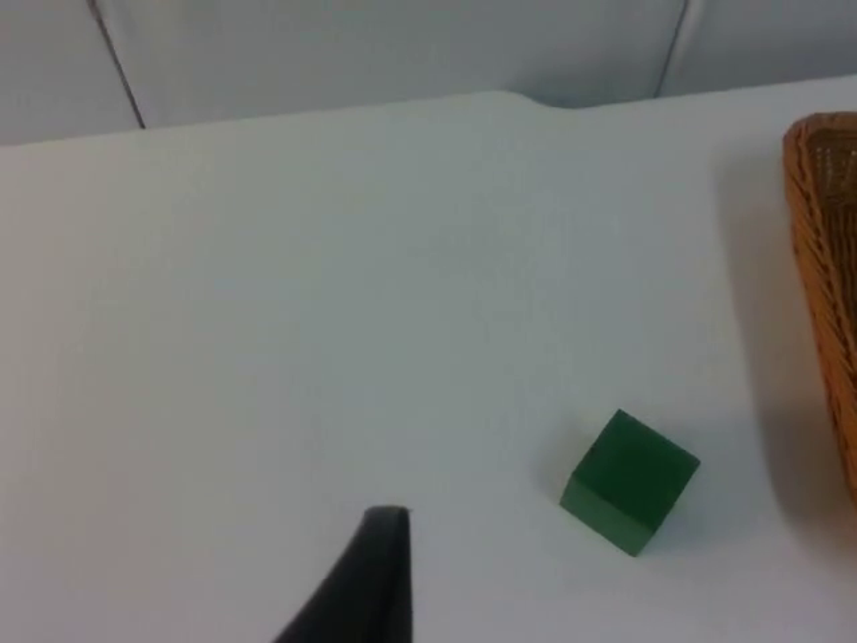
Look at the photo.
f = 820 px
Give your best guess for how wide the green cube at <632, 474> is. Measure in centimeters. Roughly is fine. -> 5 cm
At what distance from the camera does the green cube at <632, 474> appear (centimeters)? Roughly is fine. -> 43 cm
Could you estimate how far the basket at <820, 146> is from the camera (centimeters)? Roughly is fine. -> 54 cm
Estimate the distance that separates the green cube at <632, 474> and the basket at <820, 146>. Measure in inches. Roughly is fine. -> 11 in
